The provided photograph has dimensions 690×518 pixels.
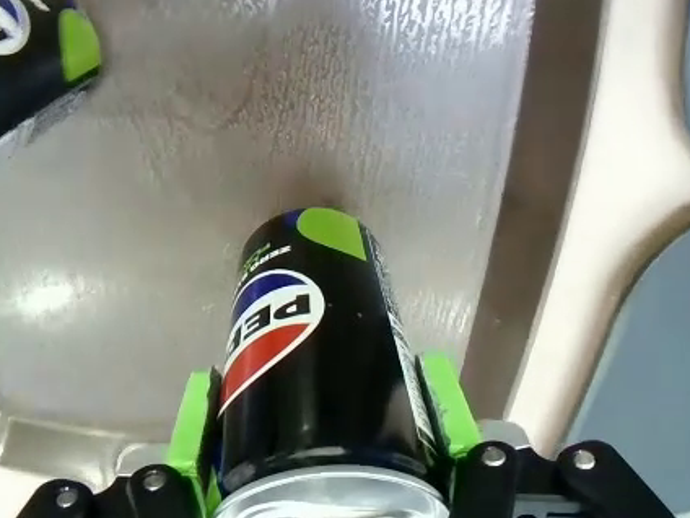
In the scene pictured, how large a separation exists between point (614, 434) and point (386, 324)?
22.5cm

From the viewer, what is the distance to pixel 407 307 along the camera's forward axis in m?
0.250

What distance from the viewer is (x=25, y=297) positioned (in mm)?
238

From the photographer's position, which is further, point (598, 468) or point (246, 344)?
point (246, 344)

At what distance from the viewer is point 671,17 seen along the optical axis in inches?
7.61

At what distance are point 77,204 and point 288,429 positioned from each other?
148 millimetres

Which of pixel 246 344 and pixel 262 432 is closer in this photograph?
pixel 262 432

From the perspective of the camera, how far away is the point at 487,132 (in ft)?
0.696

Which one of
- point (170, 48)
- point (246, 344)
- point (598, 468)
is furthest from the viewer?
point (170, 48)

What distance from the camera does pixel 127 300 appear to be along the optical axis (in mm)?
241

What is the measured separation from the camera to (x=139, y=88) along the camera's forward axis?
0.195 metres

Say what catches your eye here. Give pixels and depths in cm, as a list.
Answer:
- brown tray [264,80]: 19.6 cm

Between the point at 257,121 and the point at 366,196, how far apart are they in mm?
50

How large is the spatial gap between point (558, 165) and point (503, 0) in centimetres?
6.1

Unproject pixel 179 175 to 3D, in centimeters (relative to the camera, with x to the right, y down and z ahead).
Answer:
(-6.2, -3.1, 21.3)

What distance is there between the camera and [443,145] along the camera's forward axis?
0.701 feet

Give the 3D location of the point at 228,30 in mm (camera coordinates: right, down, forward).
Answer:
(-39, -77, 186)

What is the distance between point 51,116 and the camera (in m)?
0.154
